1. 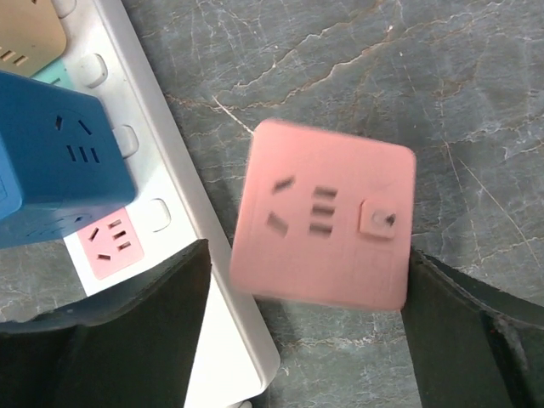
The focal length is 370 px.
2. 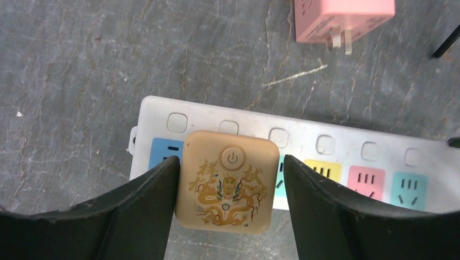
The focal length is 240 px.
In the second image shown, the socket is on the right.
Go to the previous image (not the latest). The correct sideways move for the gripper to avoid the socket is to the right.
